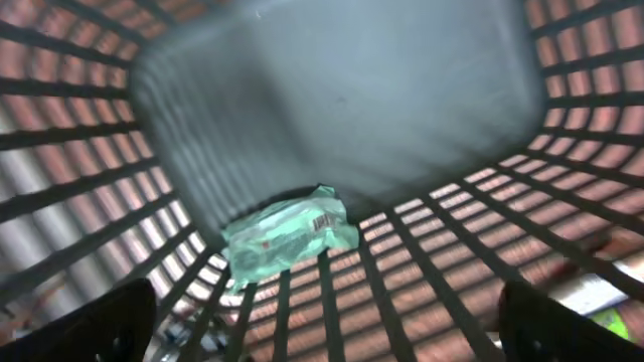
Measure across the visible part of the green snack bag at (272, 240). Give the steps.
Physical size ≈ 11.2 cm
Endpoints: (228, 257), (345, 214)
Apparent size = √((345 - 228)² + (257 - 214)²) = 125 px
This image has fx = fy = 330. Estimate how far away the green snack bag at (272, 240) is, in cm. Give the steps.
Distance = focal length · physical size / apparent size = 330 · 11.2 / 125 = 29.6 cm
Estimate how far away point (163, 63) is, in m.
0.298
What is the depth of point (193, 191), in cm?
32.6
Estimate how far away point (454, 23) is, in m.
0.303
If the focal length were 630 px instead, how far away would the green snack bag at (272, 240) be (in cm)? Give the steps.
Distance = focal length · physical size / apparent size = 630 · 11.2 / 125 = 56.4 cm
